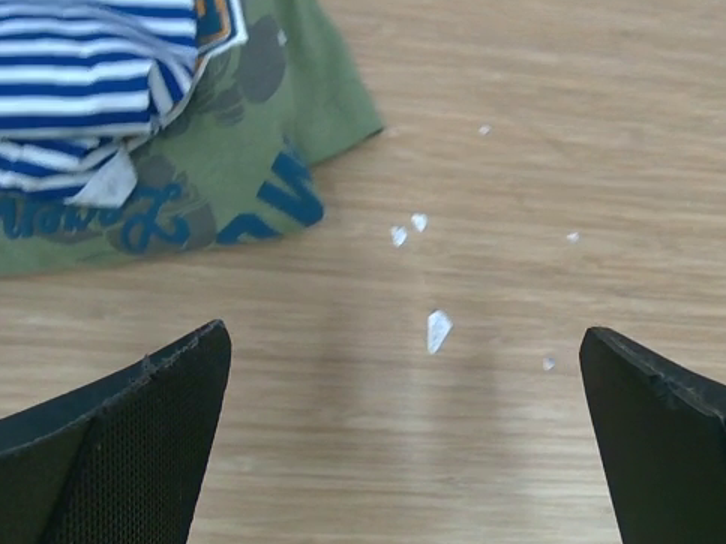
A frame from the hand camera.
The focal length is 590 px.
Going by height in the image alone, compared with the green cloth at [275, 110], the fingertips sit lower.
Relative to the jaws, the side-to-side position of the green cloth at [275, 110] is 57 mm left.
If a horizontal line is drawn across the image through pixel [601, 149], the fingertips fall below it.
